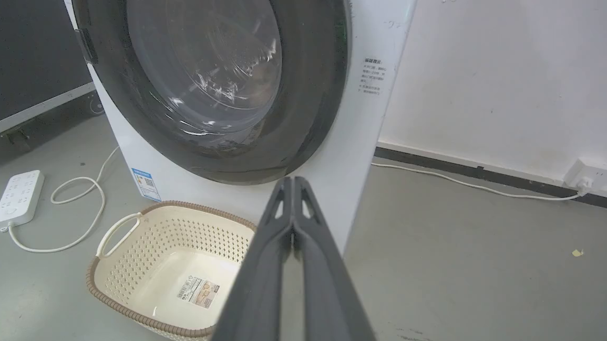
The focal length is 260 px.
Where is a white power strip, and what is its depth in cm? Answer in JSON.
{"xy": [15, 212], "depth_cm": 71.8}
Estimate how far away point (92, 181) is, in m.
0.852
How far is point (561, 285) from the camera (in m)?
0.598
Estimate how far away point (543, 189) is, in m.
0.839
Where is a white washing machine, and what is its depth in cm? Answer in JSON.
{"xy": [244, 68], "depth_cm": 43.4}
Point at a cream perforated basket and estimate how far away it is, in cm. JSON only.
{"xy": [162, 276], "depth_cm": 60.5}
